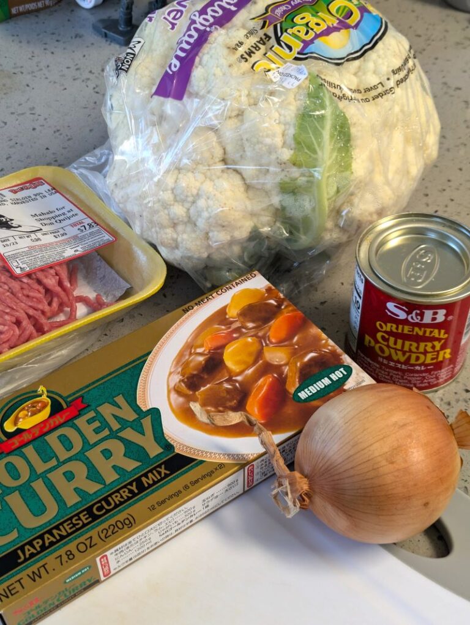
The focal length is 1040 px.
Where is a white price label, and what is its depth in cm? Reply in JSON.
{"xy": [289, 75], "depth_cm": 63.7}
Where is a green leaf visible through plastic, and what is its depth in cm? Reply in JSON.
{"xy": [316, 167], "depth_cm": 63.6}
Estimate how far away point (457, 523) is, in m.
0.571
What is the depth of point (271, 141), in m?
0.633
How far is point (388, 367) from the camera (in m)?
0.613
